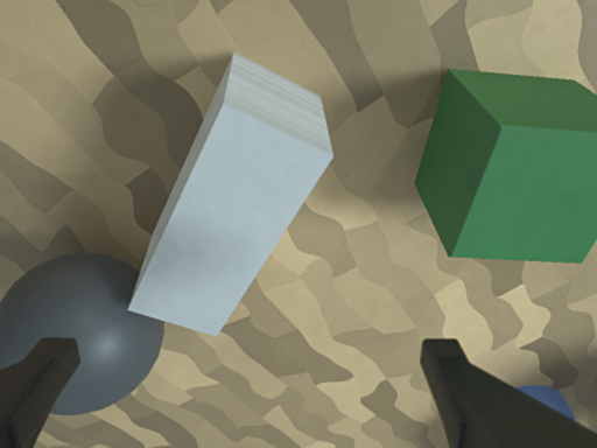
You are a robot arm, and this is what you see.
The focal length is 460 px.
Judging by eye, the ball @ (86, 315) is 166 millimetres from the camera.
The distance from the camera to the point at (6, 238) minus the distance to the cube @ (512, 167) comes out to 67 millimetres.
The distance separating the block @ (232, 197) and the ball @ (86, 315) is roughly 73 millimetres.
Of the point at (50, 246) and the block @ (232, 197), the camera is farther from the point at (50, 246).
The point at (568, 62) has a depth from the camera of 168 millimetres.
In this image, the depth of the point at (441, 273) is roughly 228 millimetres.
